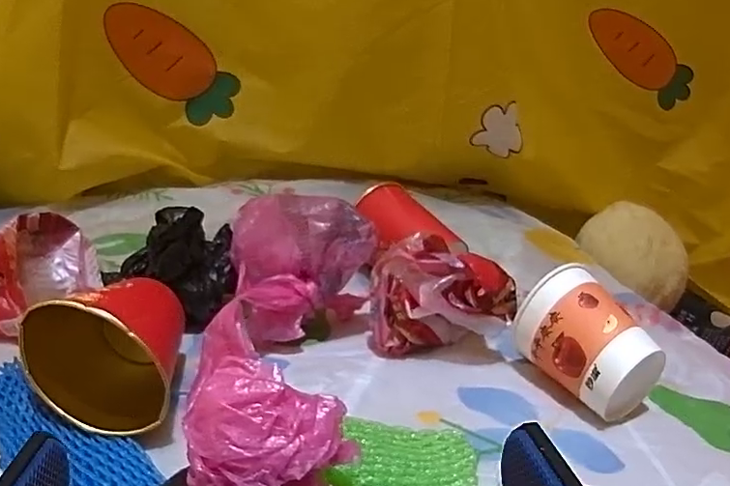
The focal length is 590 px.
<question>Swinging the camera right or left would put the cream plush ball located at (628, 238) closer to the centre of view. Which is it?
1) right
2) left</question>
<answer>1)</answer>
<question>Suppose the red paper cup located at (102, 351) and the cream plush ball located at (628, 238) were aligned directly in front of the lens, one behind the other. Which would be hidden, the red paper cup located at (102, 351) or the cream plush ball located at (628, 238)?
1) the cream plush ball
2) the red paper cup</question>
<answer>1)</answer>
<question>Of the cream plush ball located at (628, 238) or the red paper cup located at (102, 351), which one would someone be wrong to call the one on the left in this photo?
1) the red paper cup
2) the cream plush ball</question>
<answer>2)</answer>
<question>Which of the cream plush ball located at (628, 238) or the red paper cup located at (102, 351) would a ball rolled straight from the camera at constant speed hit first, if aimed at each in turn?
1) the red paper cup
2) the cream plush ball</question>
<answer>1)</answer>
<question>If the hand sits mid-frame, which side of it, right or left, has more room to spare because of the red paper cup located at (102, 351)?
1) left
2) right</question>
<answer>2)</answer>
